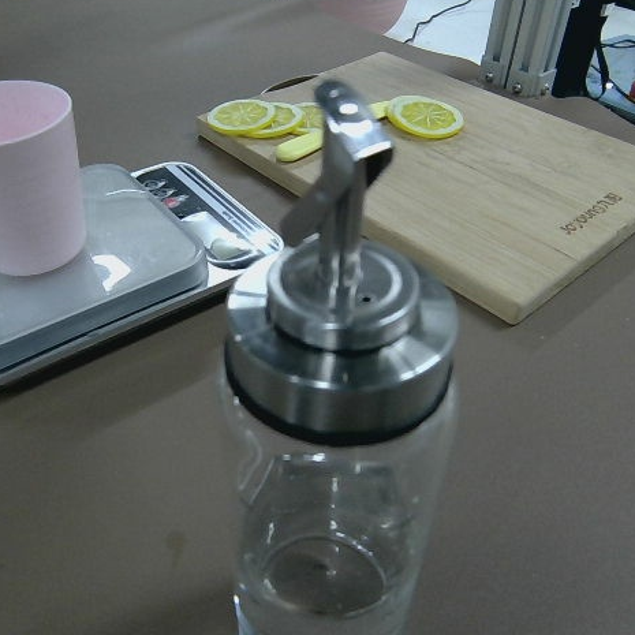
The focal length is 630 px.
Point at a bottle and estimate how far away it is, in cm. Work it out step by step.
Position in the image: (339, 392)
Endpoints: (224, 356), (451, 360)
Size in pixels = sqrt((451 - 224)**2 + (360 - 356)**2) = 227 px
Real size ~ 4.8 cm
Distance = focal length * real size / size in pixels = 630 * 4.8 / 227 = 13.3 cm
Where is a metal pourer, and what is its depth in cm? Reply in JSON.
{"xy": [339, 348], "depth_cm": 12.5}
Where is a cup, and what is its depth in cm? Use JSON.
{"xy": [21, 228], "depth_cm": 31.8}
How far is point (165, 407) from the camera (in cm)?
32.6
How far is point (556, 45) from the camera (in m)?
0.576
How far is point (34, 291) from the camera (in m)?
0.337
